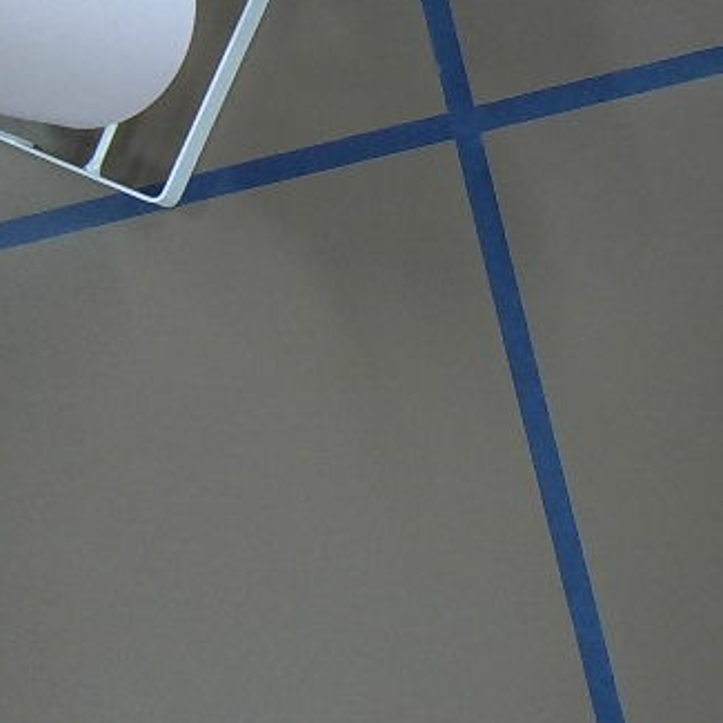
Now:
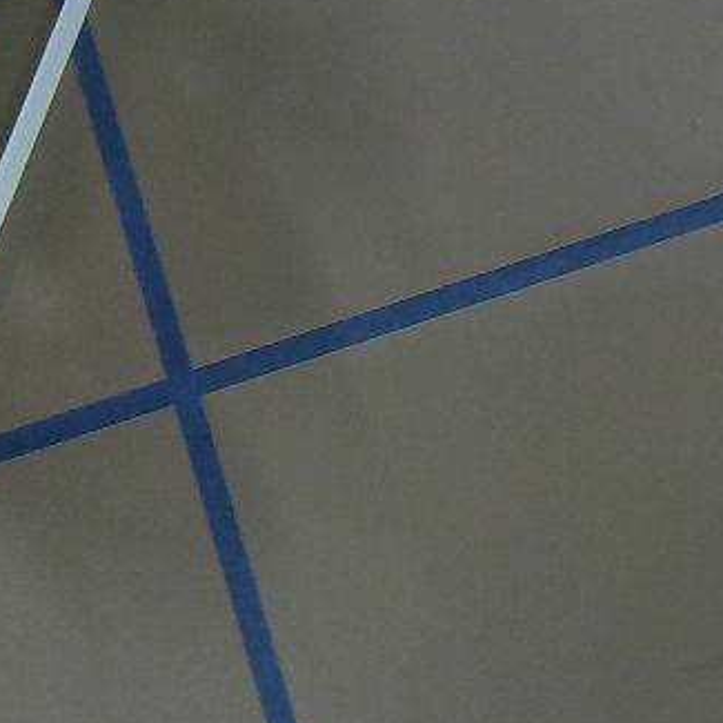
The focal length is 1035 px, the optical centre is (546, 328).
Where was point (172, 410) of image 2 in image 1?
[453, 144]
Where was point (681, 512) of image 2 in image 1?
out of view
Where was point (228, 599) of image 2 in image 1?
[496, 331]
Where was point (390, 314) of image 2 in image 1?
[671, 68]
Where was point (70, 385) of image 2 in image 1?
[354, 112]
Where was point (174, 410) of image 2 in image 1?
[455, 144]
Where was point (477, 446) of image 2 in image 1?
out of view
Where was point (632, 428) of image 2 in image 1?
out of view
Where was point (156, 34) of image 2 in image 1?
out of view
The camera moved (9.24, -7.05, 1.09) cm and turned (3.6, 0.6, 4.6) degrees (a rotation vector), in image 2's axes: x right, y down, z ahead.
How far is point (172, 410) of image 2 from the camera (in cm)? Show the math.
In image 1: (453, 144)
Lens distortion: small
Without the rotation = (453, 144) rotated by (-3.6, -0.6, -4.6) degrees = (431, 219)
Parallax in x = 431 − 172 = 259 px
Pixels from centre = 431 − 546 = -115 px
Depth = (focal length × move right − pixels from centre × move ahead) / parallax = (1035 × 9.24 − (-115) × 1.09) / 259 = (9563.4 − (-125.35)) / 259 = 9688.75 / 259 = 37.4 cm
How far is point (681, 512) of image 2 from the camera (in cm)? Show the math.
In image 1: out of view, so can't triangulate
Depth ≈ 37.4 cm
